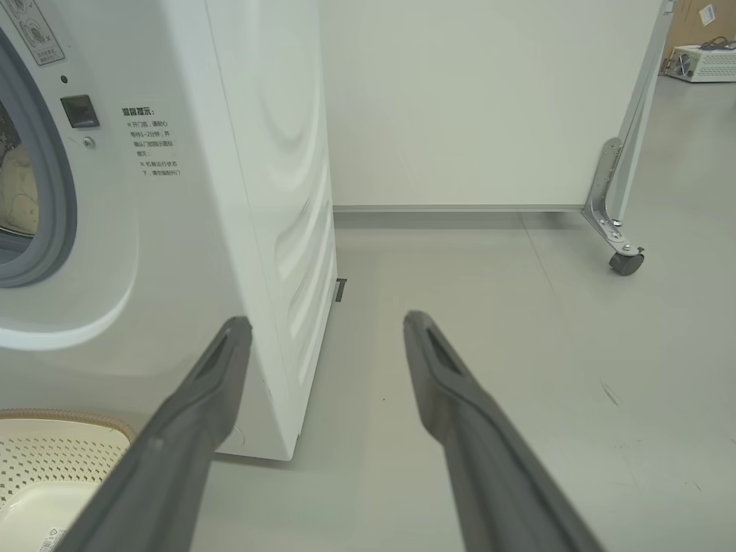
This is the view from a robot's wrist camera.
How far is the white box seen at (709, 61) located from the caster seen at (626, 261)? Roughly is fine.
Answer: 2369 mm
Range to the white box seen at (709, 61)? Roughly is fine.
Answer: 2327 mm
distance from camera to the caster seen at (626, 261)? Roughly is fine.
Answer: 862 mm
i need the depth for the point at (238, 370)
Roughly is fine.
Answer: 91 mm
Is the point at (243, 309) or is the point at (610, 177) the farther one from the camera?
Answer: the point at (610, 177)
